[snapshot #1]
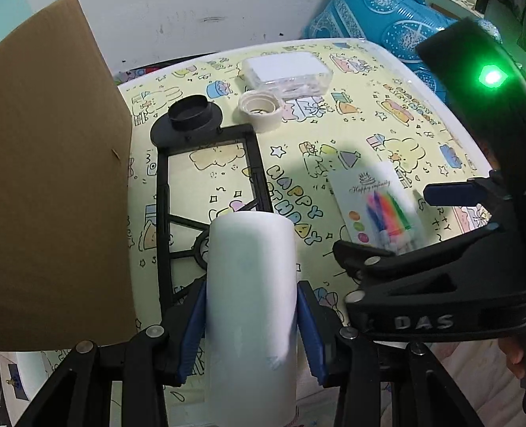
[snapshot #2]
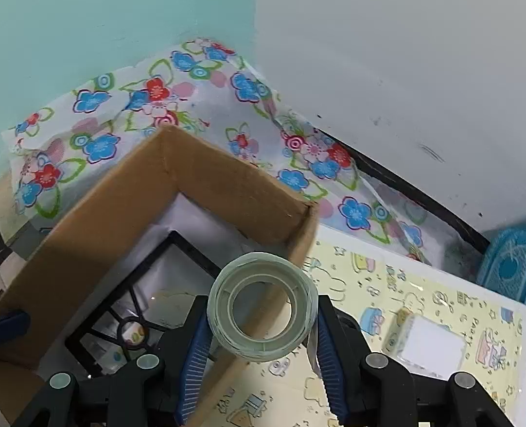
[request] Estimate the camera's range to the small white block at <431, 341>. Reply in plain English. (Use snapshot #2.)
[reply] Maybe 26.2 cm.
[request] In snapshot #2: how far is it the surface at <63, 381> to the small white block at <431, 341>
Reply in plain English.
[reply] Around 32.4 cm.
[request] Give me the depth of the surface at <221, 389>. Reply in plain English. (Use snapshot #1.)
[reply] Approximately 8.2 cm.
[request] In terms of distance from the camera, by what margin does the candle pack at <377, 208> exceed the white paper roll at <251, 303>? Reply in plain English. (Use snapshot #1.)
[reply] The gap is 9.9 cm.
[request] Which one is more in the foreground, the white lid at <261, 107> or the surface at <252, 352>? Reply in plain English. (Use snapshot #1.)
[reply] The surface at <252, 352>, by the look of it.
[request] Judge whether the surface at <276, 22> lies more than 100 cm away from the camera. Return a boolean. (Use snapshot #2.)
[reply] False
